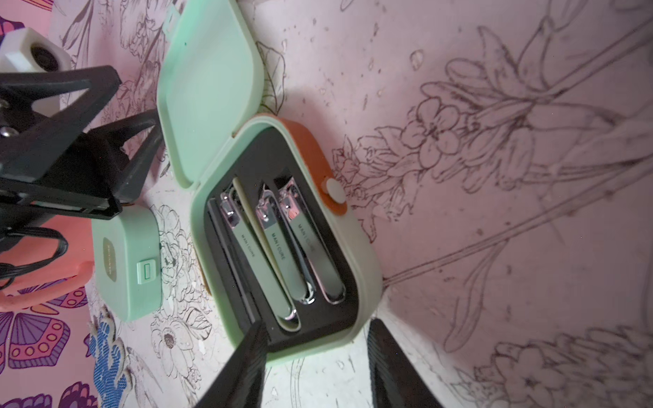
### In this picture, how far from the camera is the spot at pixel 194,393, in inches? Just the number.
8.7

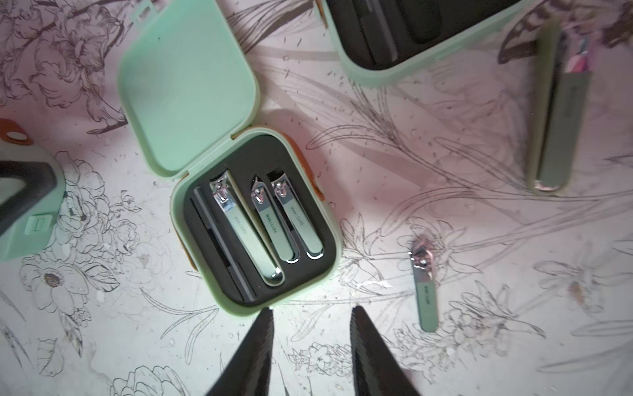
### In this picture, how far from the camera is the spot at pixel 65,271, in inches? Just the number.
9.0

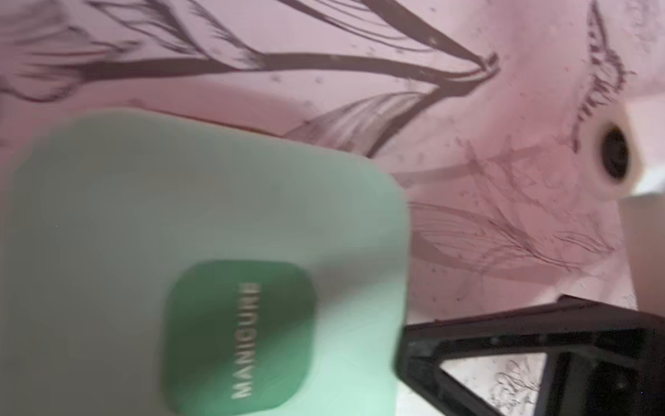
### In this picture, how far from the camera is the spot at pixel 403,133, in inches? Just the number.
6.5

